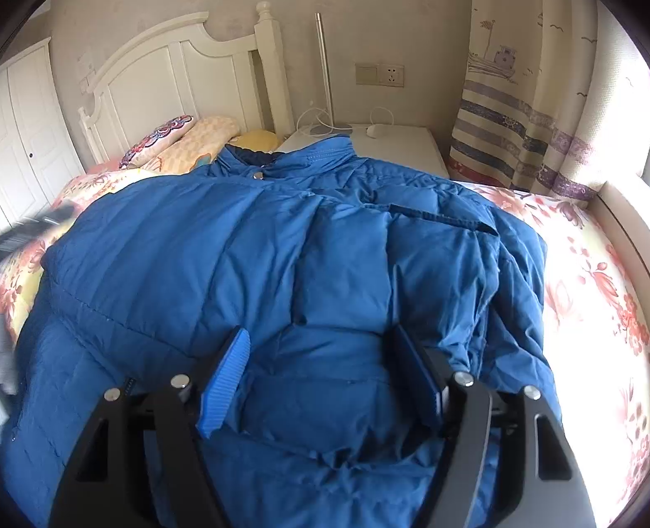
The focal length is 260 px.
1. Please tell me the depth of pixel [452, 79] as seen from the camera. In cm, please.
~66.7 cm
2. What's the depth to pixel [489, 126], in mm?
~494 mm
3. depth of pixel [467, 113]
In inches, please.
~20.9 in
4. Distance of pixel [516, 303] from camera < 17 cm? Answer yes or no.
yes
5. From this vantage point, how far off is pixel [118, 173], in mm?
~389 mm
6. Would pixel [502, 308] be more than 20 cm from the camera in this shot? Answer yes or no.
no
